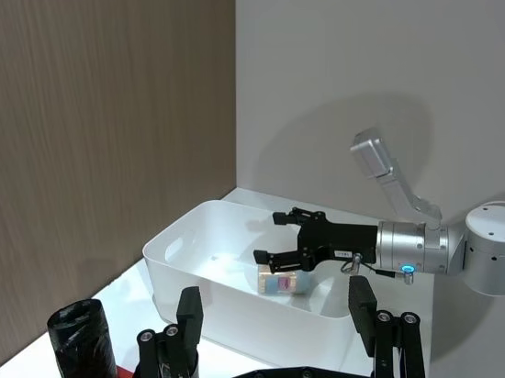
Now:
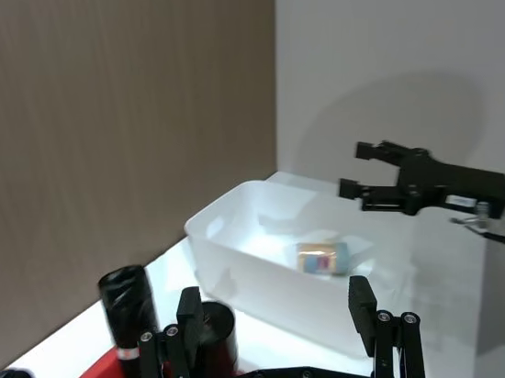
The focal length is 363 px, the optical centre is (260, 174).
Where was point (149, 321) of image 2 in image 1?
[105, 358]
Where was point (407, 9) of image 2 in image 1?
[361, 35]
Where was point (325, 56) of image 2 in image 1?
[284, 75]
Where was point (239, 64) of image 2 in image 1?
[198, 82]
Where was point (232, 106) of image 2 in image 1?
[191, 124]
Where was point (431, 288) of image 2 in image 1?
[386, 304]
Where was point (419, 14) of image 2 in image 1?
[372, 40]
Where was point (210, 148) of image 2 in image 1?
[169, 166]
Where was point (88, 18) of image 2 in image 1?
[38, 36]
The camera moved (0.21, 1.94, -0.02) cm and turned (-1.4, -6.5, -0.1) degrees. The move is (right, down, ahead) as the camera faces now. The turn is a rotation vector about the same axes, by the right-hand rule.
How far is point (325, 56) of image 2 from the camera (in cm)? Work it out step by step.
In image 1: (284, 75)
Lens distortion: small
With the camera's turn undone = (284, 75) rotated by (1.4, 6.5, 0.1) degrees = (326, 64)
Disparity in y = 64 − 56 = 8 px, too small to triangulate
Depth by eye ≈ 78.4 cm
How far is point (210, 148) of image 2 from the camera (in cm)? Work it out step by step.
In image 1: (169, 166)
Lens distortion: small
With the camera's turn undone = (169, 166) rotated by (1.4, 6.5, 0.1) degrees = (212, 157)
Disparity in y = 157 − 148 = 9 px, too small to triangulate
Depth by eye ≈ 71.1 cm
